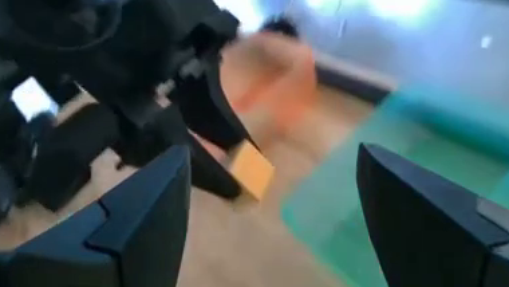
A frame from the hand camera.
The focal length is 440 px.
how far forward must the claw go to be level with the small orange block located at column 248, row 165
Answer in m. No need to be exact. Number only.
0.15
